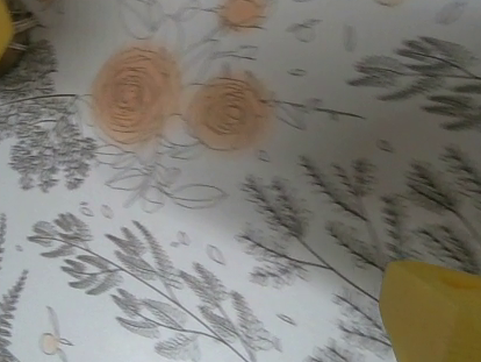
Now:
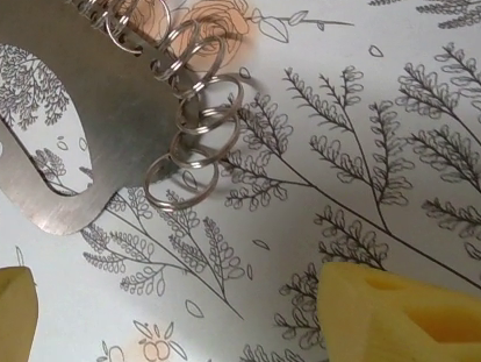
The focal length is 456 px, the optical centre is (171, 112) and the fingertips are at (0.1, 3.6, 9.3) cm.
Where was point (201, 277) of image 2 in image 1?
[233, 347]
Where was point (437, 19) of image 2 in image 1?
[441, 120]
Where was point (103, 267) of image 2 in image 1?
[138, 332]
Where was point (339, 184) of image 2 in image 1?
[355, 269]
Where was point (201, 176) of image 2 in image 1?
[227, 252]
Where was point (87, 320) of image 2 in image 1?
out of view
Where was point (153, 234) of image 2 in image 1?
[184, 304]
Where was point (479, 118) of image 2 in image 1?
[479, 217]
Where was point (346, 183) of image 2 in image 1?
[362, 268]
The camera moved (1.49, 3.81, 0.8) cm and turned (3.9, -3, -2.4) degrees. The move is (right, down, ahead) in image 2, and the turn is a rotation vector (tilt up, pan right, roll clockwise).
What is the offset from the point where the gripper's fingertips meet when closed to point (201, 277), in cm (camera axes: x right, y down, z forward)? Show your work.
Same point in image 1: (233, 347)
Lens distortion: small
Corrected for the turn = (233, 347) rotated by (-3.9, 3, 2.4) degrees = (249, 393)
Parallax in y = 393 - 277 = 116 px
Pixels from centre = 393 - 112 = 281 px
Depth = (focal length · move down - pixels from centre · move ahead) / parallax = (456 · 3.81 - 281 · 0.8) / 116 = (1737.36 - 224.8) / 116 = 1512.56 / 116 = 13.0 cm
Right of the camera = (x - centre x) · depth / focal length = (201 - 171) · 13.0 / 456 = 0.9 cm
Down from the camera = (y - centre y) · depth / focal length = (277 - 112) · 13.0 / 456 = 4.7 cm
Offset = (right, down, depth) - fingertips = (0.9, 4.7, 13.0) - (0.1, 3.6, 9.3) = (0.8, 1.1, 3.7) cm
Is that point where the fingertips would close? no
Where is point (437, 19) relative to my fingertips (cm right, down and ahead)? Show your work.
Same point in image 1: (441, 120)
Lens distortion: small
Corrected for the turn = (441, 120) rotated by (-3.9, 3, 2.4) degrees = (474, 164)
Parallax in y = 164 - 19 = 145 px
Pixels from centre = 164 - 112 = 52 px
Depth = (focal length · move down - pixels from centre · move ahead) / parallax = (456 · 3.81 - 52 · 0.8) / 145 = (1737.36 - 41.6) / 145 = 1695.76 / 145 = 11.7 cm
Right of the camera = (x - centre x) · depth / focal length = (437 - 171) · 11.7 / 456 = 6.8 cm
Down from the camera = (y - centre y) · depth / focal length = (19 - 112) · 11.7 / 456 = -2.4 cm
Offset = (right, down, depth) - fingertips = (6.8, -2.4, 11.7) - (0.1, 3.6, 9.3) = (6.7, -6.0, 2.4) cm
Is that point where the fingertips would close? no
